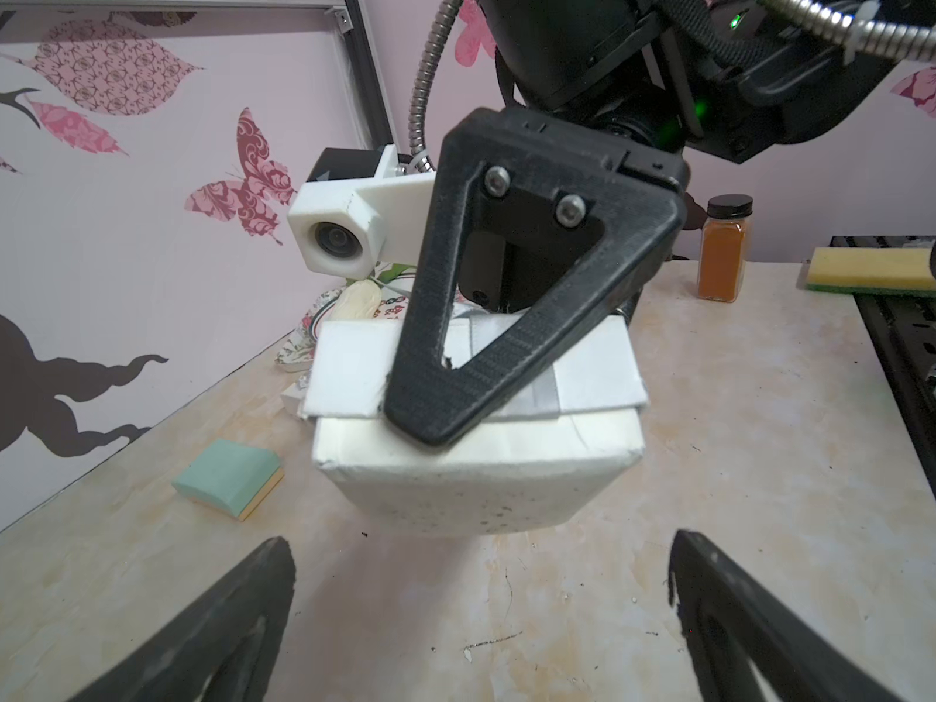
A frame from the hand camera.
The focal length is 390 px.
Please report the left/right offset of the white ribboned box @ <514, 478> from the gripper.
Probably 0.7 centimetres right.
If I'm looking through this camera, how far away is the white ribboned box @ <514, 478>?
That's 8.2 centimetres.
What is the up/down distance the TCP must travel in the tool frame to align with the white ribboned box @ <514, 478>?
It's 2.6 centimetres up.
